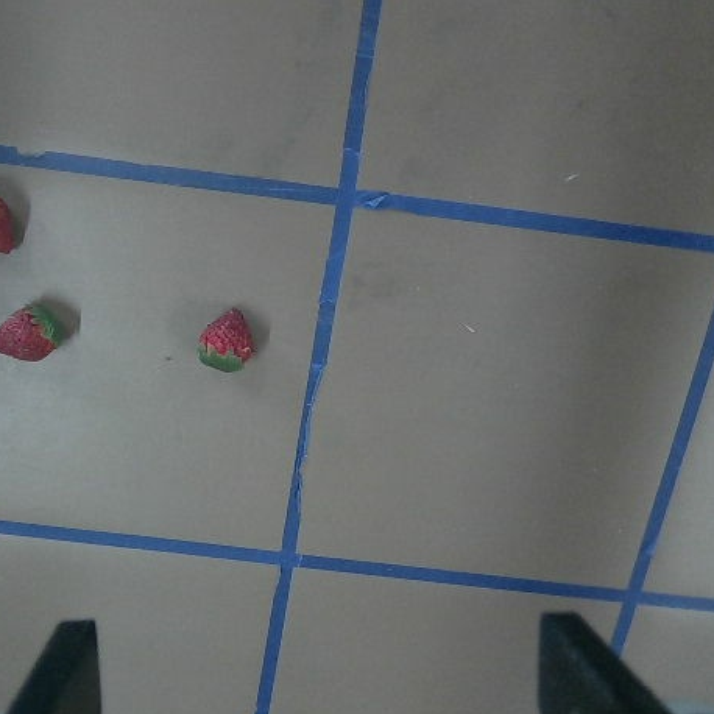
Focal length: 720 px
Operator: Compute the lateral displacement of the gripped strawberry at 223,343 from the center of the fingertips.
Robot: 3.5 centimetres left
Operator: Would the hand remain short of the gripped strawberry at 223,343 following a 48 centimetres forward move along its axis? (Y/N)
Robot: N
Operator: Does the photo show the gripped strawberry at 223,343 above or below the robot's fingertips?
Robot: above
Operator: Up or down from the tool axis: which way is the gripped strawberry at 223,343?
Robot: up
